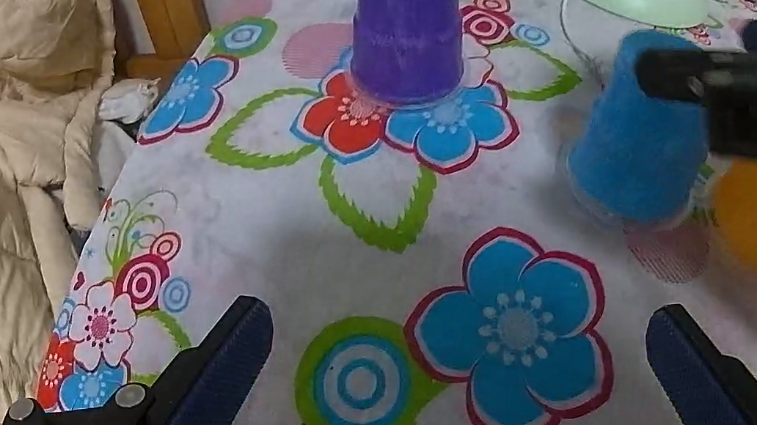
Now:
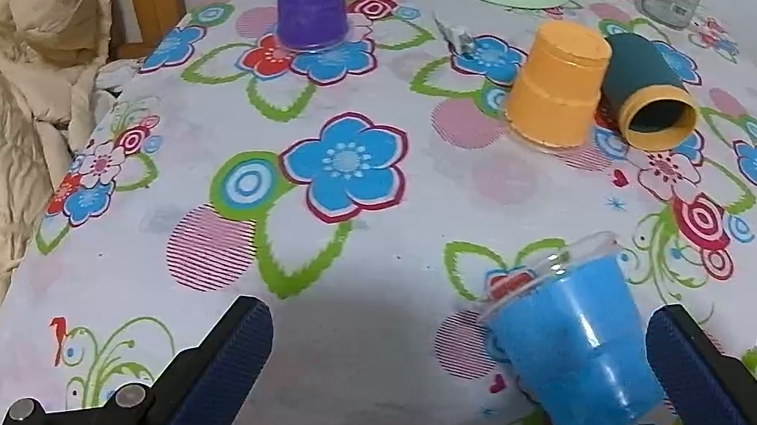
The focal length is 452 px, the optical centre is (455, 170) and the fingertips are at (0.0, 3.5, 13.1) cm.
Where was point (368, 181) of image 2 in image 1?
[558, 364]
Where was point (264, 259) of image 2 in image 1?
out of view
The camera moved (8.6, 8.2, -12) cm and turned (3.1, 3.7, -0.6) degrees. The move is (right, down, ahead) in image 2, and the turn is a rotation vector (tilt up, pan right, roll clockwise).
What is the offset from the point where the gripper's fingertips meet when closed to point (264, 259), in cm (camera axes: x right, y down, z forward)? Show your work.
In image 1: out of view, so can't triangulate
Estimated depth: about 23.5 cm
Right of the camera: about -10.8 cm
Down from the camera: about 5.0 cm
From the fingertips = (right, down, depth) - fingertips = (-10.8, 5.0, 23.5) - (0.0, 3.5, 13.1) = (-10.8, 1.5, 10.4) cm
Between the fingers? no
